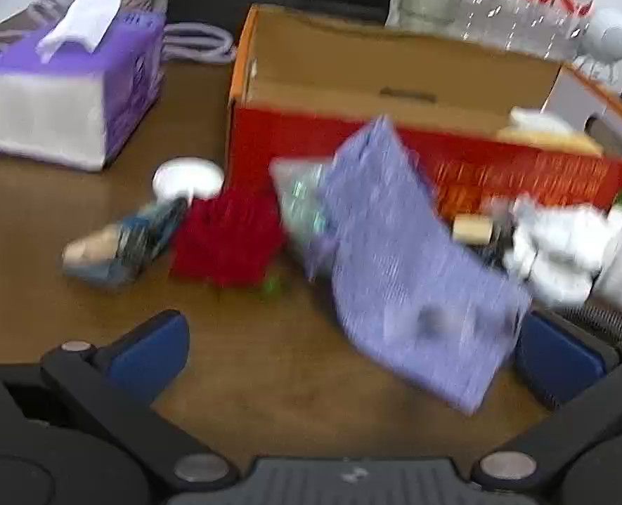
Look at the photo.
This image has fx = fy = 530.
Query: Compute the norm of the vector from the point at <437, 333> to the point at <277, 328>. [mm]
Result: 74 mm
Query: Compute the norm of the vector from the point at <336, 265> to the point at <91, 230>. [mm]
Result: 142 mm
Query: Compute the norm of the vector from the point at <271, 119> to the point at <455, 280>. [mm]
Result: 129 mm
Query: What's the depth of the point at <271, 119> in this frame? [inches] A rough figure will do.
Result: 10 in
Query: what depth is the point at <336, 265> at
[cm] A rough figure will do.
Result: 22 cm
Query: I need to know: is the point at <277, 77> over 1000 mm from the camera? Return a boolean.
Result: False
